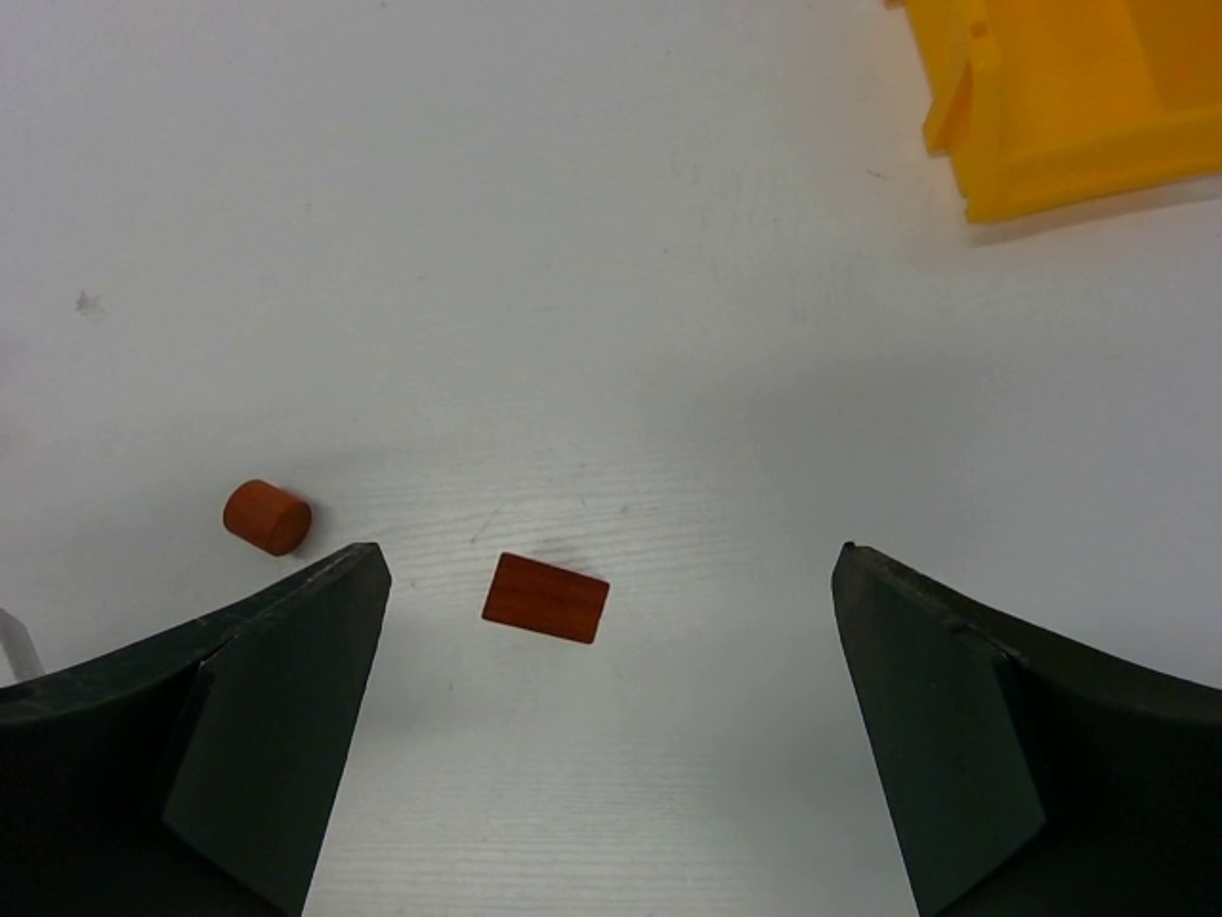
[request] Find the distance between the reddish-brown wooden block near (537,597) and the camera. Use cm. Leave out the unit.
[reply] 32.5
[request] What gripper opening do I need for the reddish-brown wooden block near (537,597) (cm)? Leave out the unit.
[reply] 2.8
